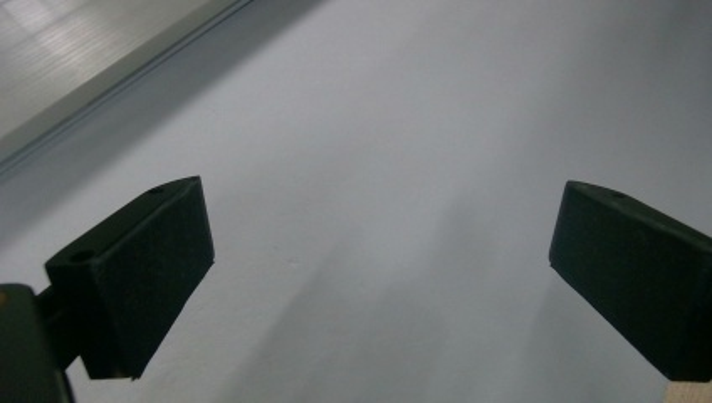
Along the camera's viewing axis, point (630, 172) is 15.4 cm out.
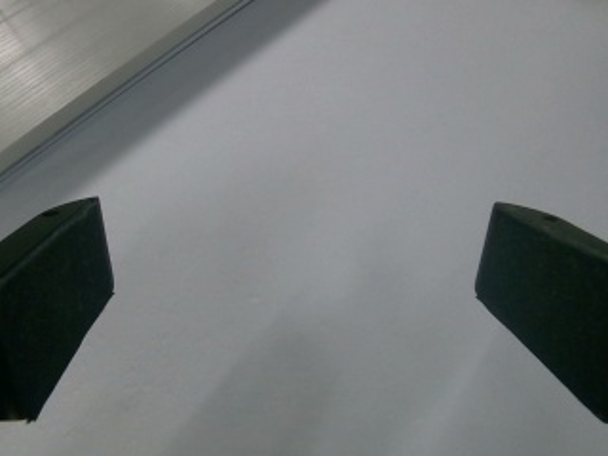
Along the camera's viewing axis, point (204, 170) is 19.5 cm out.
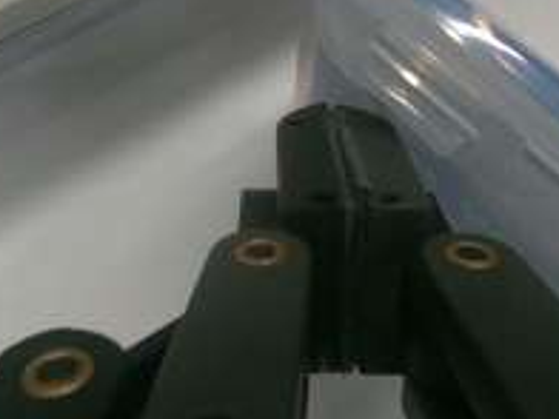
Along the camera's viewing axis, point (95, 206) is 13.7 cm out.
